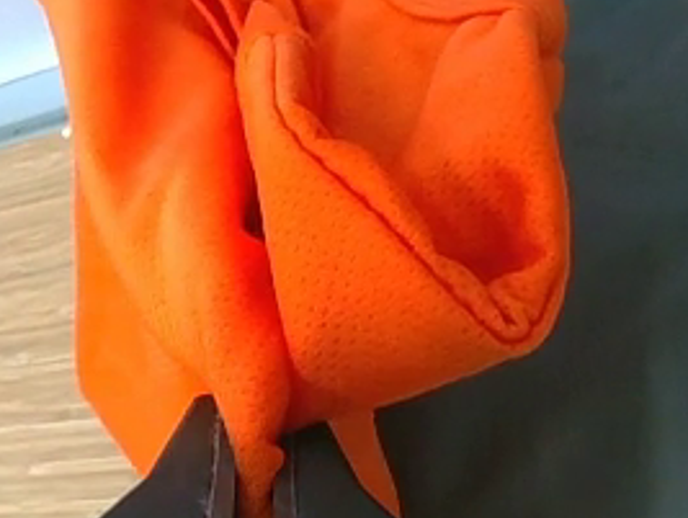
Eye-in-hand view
Give the depth of point (x=243, y=405) relative to the camera. Answer in inches. From the lens, point (x=243, y=405) is about 4.5 in away.
Give the depth of point (x=666, y=292) relative to the camera. Answer in inches. From the lens, point (x=666, y=292) is about 10.5 in away.
Give the depth of point (x=467, y=246) relative to the camera. Answer in inches. From the lens, point (x=467, y=246) is about 5.4 in away.
Give the depth of point (x=217, y=189) relative to the camera. Answer in inches. From the lens, point (x=217, y=189) is about 5.2 in away.
Give the depth of point (x=37, y=403) relative to the camera. Answer in inches. From the lens, point (x=37, y=403) is about 17.8 in away.
Give the depth of point (x=238, y=364) relative to the camera. Answer in inches. From the lens, point (x=238, y=364) is about 4.6 in away.
